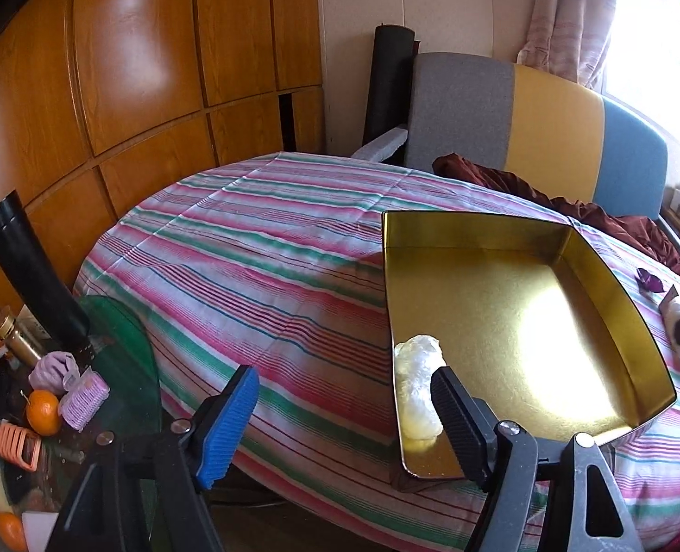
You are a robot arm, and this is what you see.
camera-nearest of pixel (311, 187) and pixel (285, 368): Pixel (285, 368).
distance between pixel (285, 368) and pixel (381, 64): 1.19 m.
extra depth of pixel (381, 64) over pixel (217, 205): 0.44 m.
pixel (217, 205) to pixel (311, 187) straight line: 0.18 m.
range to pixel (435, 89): 0.84 m.
